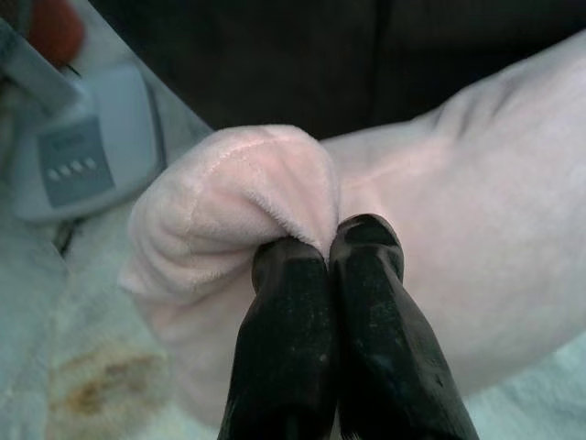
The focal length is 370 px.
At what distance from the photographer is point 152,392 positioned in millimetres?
466

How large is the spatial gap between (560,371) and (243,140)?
489mm

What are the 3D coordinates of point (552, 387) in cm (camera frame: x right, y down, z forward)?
(28.8, 18.7, 40.8)

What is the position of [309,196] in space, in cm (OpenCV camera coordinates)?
(0.4, -0.5, 8.8)

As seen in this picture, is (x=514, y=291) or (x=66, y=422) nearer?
(x=514, y=291)

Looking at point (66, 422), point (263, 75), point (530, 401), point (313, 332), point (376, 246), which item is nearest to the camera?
point (313, 332)

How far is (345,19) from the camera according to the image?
0.862ft

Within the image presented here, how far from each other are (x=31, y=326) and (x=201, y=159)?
22.78 inches

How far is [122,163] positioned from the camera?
1.785 ft

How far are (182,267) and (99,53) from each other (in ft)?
2.753

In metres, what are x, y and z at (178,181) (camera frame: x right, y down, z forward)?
(-0.028, -0.009, 0.089)

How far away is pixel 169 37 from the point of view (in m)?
0.285

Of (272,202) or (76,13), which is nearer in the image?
(272,202)

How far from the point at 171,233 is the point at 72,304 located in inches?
20.84

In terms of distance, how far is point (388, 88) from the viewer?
1.098ft

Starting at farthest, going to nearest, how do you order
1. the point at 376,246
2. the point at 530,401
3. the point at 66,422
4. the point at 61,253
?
the point at 61,253 > the point at 66,422 > the point at 530,401 > the point at 376,246

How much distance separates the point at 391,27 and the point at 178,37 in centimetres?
16.0

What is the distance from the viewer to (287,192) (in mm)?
86

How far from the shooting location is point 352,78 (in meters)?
0.324

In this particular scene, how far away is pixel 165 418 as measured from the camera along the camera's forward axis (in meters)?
0.450

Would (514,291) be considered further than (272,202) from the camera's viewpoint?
Yes

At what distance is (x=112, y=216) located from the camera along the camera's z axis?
1.848ft

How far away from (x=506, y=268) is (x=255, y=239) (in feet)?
0.294
